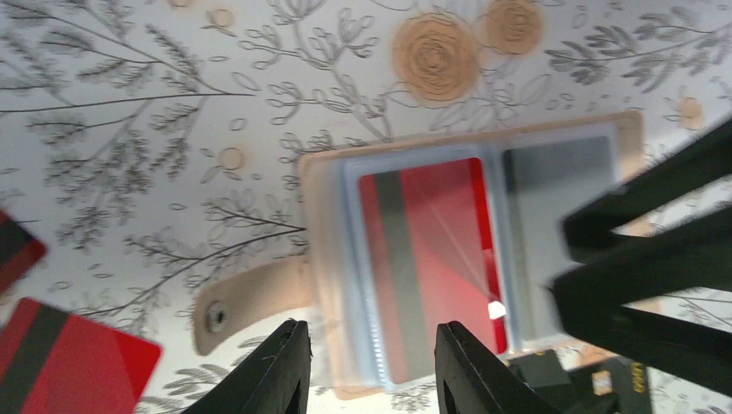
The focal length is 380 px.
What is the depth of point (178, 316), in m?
0.15
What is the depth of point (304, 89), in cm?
15.2
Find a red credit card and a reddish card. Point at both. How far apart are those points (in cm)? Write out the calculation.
Red credit card: at (77, 366), depth ≈ 13.9 cm
Reddish card: at (423, 202), depth ≈ 15.1 cm
Gap across the image ≈ 14.6 cm
Depth gap = 15.1 - 13.9 = 1.2 cm
Total distance = √(gap across the image² + depth gap²) = √(14.6² + 1.2²) = 14.6 cm
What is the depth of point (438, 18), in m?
0.16
